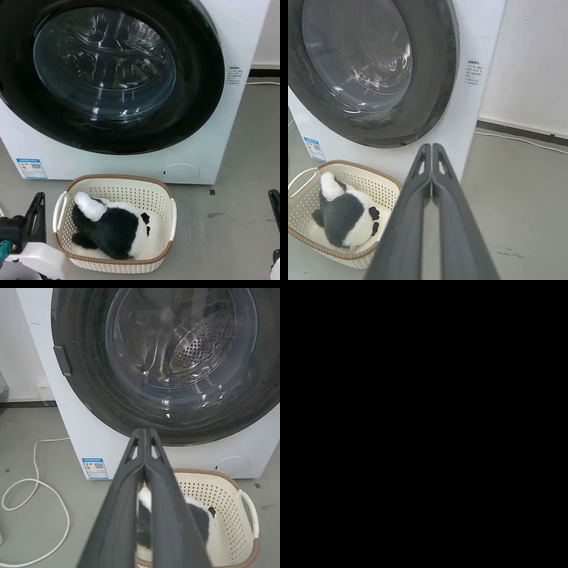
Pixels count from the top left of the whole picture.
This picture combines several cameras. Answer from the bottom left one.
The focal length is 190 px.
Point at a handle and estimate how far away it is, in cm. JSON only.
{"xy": [62, 360], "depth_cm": 36.7}
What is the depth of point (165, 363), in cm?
45.0
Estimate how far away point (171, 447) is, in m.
0.558
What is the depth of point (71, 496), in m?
0.658
